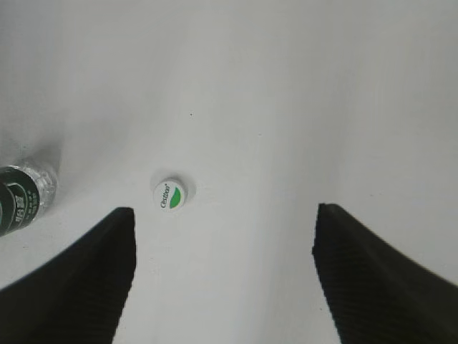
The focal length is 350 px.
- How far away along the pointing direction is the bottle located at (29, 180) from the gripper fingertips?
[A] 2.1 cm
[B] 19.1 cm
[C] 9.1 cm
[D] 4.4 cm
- [B] 19.1 cm
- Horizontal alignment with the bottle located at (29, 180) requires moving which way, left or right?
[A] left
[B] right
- [A] left
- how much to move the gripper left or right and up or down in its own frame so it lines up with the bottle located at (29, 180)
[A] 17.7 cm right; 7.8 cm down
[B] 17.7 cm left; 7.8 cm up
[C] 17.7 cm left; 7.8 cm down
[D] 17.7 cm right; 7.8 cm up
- [C] 17.7 cm left; 7.8 cm down
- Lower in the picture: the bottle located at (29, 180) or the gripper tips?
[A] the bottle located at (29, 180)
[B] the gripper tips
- [B] the gripper tips
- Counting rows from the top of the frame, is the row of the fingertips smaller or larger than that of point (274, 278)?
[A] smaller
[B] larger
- [A] smaller
